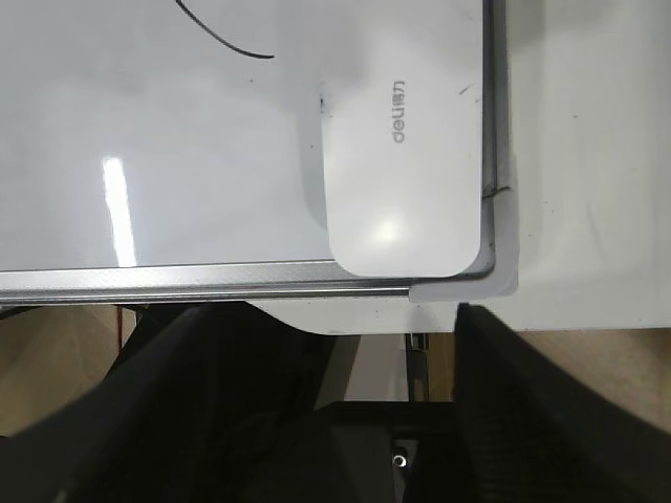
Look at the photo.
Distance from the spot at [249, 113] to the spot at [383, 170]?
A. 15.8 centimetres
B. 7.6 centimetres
B
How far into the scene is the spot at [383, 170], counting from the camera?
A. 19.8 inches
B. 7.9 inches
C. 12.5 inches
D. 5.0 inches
B
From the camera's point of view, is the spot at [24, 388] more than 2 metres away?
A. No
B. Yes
A
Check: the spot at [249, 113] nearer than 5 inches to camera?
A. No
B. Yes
A
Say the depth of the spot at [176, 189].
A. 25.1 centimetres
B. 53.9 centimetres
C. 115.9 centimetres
A
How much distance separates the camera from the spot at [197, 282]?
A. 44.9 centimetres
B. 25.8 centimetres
B
